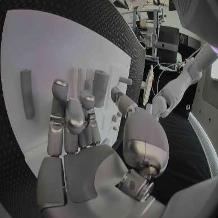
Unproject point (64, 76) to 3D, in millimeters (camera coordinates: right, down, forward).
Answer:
(-73, -41, 105)

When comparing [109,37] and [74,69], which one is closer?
[74,69]

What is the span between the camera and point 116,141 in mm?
471

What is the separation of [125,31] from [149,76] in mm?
1153

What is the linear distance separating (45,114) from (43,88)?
34 millimetres

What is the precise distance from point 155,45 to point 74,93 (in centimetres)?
123.9

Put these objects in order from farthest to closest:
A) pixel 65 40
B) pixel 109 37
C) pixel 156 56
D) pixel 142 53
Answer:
pixel 156 56, pixel 142 53, pixel 109 37, pixel 65 40

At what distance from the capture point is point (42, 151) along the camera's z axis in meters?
0.10

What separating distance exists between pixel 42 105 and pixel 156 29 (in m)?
1.44

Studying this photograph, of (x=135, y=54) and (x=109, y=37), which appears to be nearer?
(x=109, y=37)

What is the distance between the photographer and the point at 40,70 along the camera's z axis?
0.07 metres

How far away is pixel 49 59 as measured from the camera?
0.08m

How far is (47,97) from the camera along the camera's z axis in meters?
0.09

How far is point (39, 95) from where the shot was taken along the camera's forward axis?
0.08 m

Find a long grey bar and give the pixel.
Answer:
[27,93]

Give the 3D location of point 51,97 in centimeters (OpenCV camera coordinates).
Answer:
(-9.1, -1.3, 9.9)

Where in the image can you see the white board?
[31,51]

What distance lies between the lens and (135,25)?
804mm

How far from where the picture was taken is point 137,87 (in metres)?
0.56
